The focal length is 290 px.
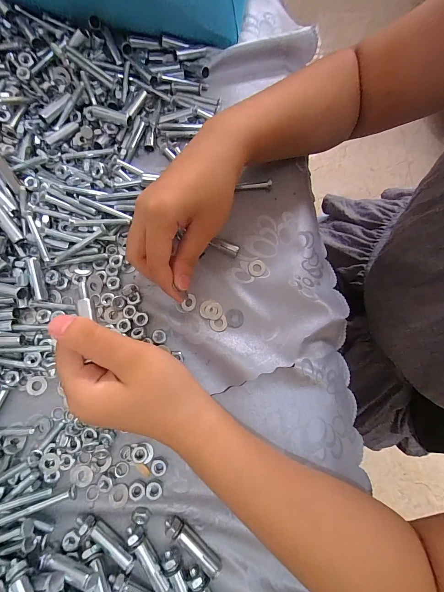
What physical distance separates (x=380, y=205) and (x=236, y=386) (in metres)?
0.390

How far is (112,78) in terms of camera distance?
1.017 ft

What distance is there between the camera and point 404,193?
1.674ft

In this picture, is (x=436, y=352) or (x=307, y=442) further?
(x=436, y=352)

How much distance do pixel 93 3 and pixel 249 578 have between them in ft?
1.727

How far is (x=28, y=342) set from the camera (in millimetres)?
259

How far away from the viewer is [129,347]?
0.582ft

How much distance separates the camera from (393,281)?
33.0cm

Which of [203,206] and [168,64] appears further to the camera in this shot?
[168,64]

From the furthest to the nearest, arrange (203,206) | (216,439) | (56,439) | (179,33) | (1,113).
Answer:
1. (179,33)
2. (1,113)
3. (56,439)
4. (203,206)
5. (216,439)

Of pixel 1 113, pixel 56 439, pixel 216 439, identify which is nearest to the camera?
pixel 216 439

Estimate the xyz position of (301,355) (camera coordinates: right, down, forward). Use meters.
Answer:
(0.073, 0.054, 0.263)

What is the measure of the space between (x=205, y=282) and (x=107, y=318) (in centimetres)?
9.9

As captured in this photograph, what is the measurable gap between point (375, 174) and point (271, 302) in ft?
3.667

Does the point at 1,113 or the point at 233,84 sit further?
the point at 233,84

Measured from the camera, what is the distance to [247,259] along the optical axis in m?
0.289

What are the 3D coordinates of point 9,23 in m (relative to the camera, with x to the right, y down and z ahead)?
(-0.217, -0.279, 0.295)

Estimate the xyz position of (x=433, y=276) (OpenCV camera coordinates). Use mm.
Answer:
(201, -19, 274)

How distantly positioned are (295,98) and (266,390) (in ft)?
0.842

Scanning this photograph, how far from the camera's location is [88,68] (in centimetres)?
29.8

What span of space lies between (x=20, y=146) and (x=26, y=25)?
13.3 centimetres

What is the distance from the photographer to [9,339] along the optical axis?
24.8 centimetres

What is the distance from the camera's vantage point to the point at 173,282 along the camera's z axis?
9.14 inches
